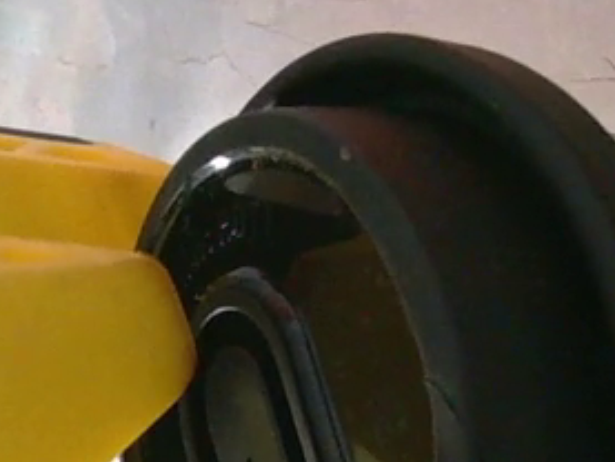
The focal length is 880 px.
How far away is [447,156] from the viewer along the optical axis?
0.081 meters

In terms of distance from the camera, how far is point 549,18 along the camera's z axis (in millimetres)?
217

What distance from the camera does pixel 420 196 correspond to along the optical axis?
75 mm

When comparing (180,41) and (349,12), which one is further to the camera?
(180,41)

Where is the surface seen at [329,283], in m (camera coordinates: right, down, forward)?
(0.002, 0.006, 0.093)

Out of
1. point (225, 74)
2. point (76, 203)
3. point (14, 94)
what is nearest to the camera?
point (76, 203)

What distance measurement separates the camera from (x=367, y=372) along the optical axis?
90 mm

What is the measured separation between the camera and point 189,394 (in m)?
0.106

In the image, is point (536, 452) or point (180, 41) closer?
point (536, 452)

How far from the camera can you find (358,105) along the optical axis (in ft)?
0.337

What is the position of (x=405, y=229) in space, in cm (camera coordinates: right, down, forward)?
(0.8, 0.0, 7.2)

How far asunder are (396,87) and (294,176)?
16mm

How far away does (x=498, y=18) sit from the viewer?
0.230 m

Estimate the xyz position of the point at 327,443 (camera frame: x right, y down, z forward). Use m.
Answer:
(0.002, 0.022, 0.089)

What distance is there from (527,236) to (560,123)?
1.2cm

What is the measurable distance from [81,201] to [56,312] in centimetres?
5.7

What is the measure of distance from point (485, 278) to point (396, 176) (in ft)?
0.040

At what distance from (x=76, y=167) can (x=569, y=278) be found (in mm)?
89

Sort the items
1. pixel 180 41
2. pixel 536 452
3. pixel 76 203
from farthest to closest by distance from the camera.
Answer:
pixel 180 41 > pixel 76 203 > pixel 536 452

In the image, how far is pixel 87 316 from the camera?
0.289 feet

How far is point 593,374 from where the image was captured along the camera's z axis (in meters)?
0.072

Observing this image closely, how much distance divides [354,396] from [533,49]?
15.3 cm
